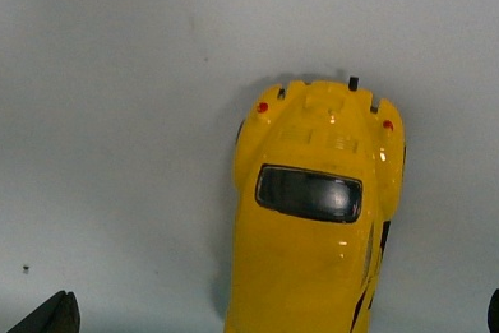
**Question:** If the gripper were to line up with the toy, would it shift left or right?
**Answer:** right

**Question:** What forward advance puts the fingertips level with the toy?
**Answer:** 2.9 cm

